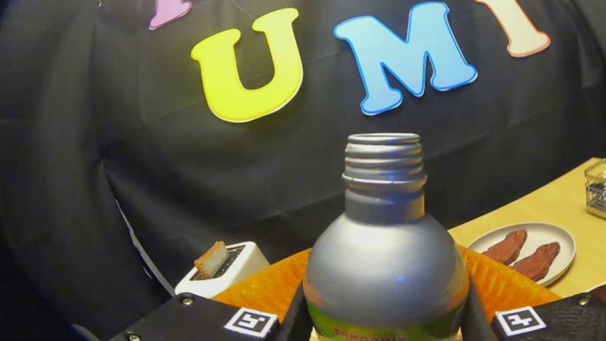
quick q: the orange mat seen at (269, 285) under 20 cm from the cam? -> yes
quick q: the uncapped bottle seen at (385, 281) under 5 cm from the cam? -> no
quick q: the toaster seen at (227, 271) under 80 cm from the cam? -> yes
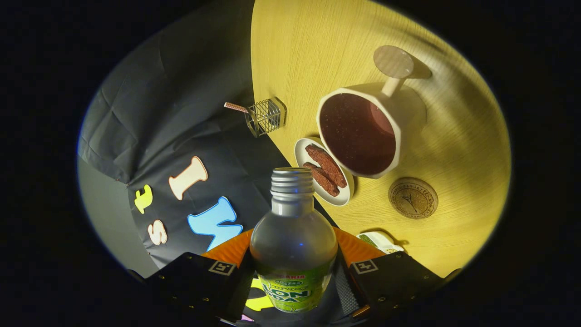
quick q: the bottle seen at (293, 236) under 10 cm from the cam? -> yes
quick q: the round coaster seen at (413, 198) under 6 cm from the cam? -> no
quick q: the surface at (328, 159) under 70 cm from the cam? -> yes
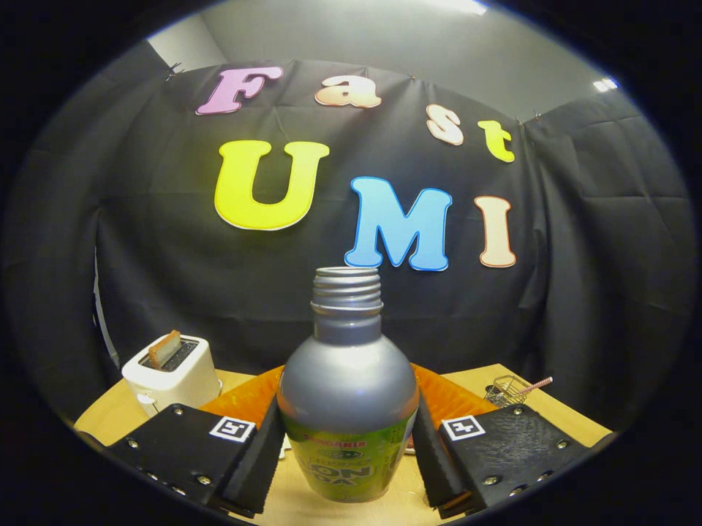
quick q: the orange ridged mat seen at (453, 397) under 7 cm from the cam? -> no
quick q: the white toaster seen at (170, 374) under 60 cm from the cam? -> yes
quick q: the bottle seen at (347, 394) under 4 cm from the cam? -> no
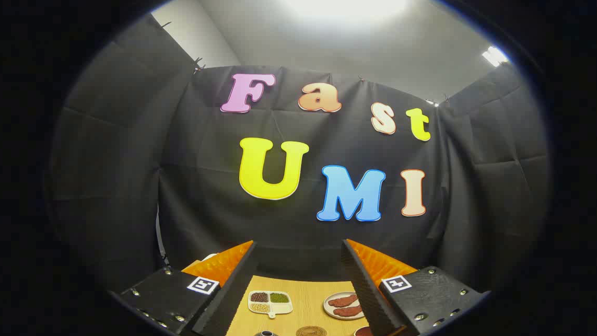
quick q: the divided white tray seen at (270, 302) under 20 cm from the cam? -> no
quick q: the wooden table seen at (305, 303) under 100 cm from the cam? -> yes
quick q: the surface at (360, 222) under 150 cm from the cam? -> yes
